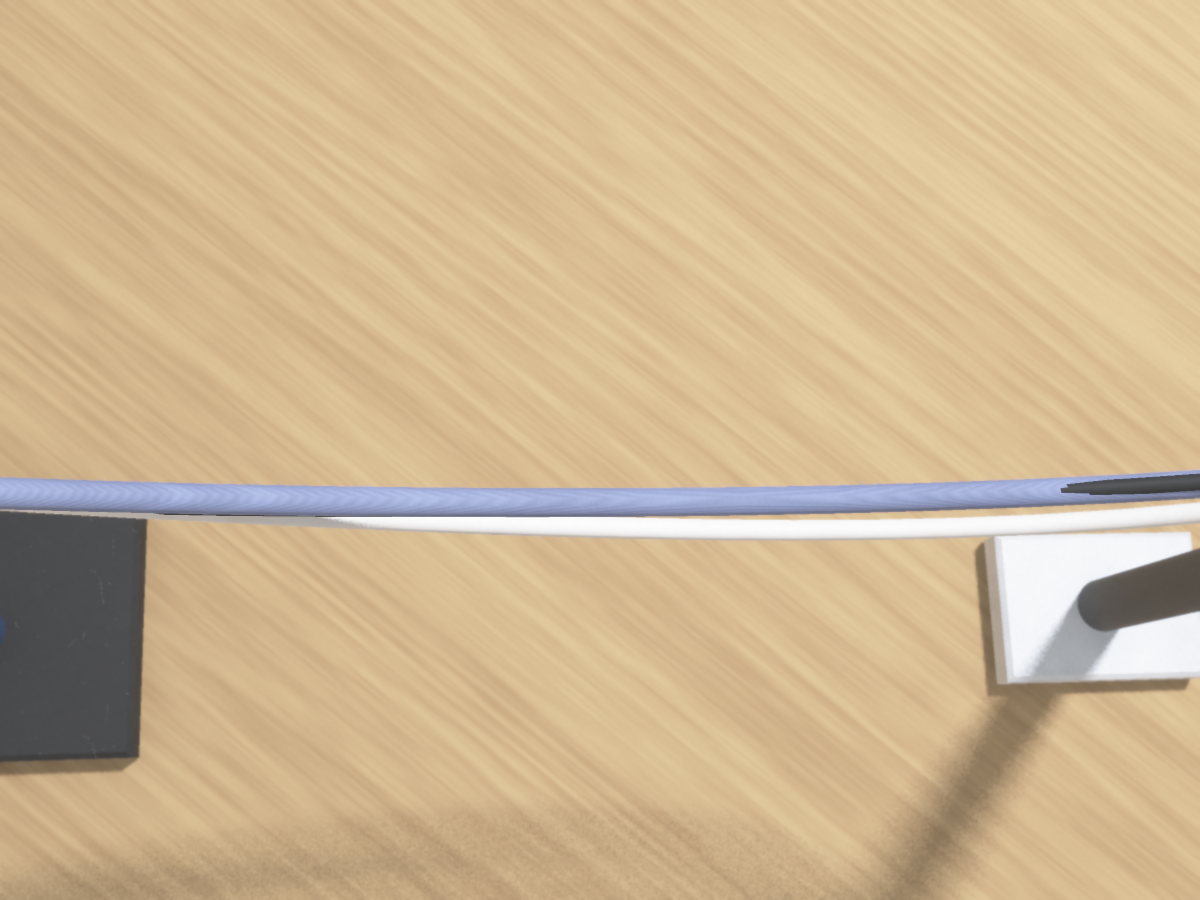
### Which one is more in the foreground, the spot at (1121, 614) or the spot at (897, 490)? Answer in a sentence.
Between the spot at (1121, 614) and the spot at (897, 490), the one more in the foreground is the spot at (897, 490).

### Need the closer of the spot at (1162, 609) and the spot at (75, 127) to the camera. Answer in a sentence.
Between the spot at (1162, 609) and the spot at (75, 127), the one closer to the camera is the spot at (1162, 609).

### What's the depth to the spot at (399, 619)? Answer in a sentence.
The spot at (399, 619) has a depth from the camera of 54.0 cm.

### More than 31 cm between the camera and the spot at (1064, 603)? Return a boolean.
true

